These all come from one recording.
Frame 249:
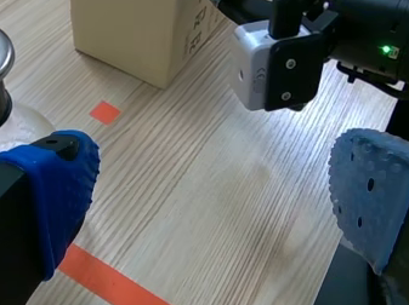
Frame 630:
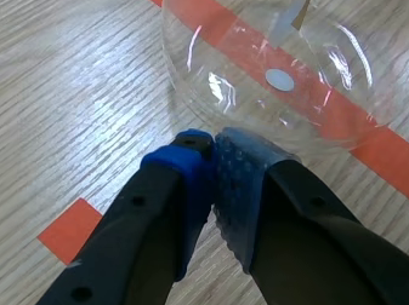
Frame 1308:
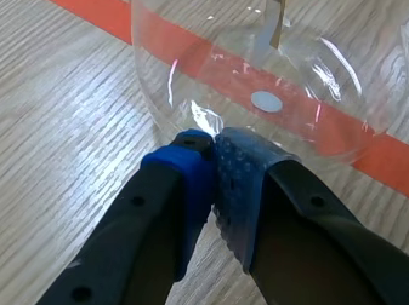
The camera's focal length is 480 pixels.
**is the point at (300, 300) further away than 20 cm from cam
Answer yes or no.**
No.

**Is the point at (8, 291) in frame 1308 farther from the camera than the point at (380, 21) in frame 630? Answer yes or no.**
No.

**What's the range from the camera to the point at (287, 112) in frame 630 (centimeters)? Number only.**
18.7

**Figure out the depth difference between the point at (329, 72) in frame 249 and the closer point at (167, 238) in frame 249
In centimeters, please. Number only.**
12.1

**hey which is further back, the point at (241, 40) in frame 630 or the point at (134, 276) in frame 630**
point at (241, 40) in frame 630

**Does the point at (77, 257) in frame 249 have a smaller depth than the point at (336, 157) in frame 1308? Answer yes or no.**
No.

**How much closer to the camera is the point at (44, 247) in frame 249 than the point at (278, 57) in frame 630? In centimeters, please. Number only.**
8.9

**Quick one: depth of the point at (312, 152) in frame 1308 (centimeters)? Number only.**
17.3

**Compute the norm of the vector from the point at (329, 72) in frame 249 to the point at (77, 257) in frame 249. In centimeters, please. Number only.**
28.4

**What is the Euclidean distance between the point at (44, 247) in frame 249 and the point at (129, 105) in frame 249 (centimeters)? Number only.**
29.4

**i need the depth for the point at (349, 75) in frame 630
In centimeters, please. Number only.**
19.7

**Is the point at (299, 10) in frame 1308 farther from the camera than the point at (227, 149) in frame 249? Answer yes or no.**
No.

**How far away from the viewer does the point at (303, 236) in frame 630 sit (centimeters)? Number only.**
10.6

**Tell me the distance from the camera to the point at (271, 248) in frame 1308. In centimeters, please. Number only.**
12.4

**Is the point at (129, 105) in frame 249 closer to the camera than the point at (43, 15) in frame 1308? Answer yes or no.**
No.

